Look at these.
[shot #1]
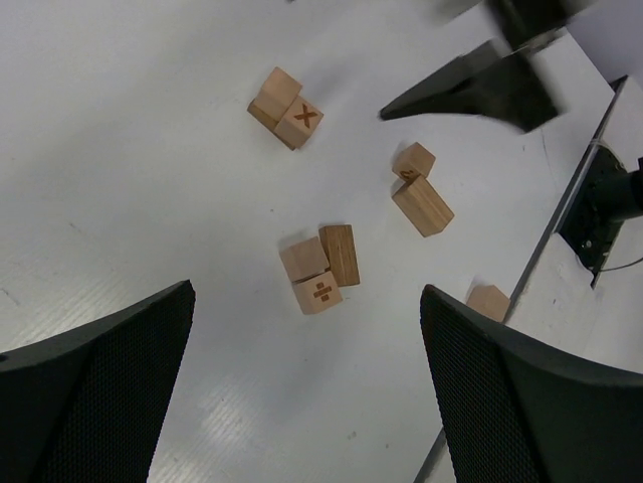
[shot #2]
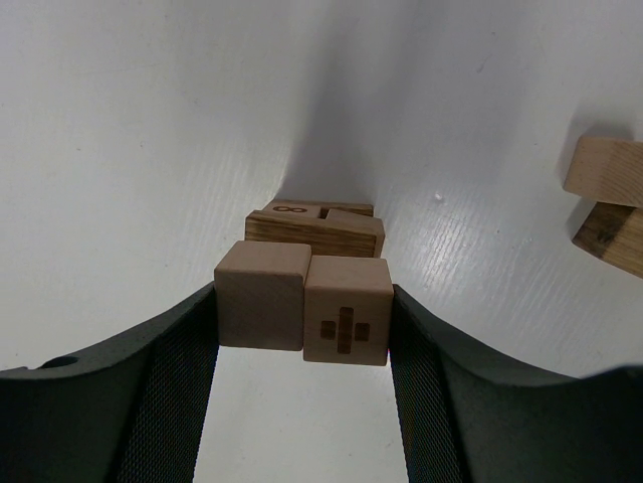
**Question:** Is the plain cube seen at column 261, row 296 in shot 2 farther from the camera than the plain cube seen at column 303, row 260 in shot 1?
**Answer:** no

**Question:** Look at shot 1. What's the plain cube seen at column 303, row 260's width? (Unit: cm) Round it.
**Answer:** 4 centimeters

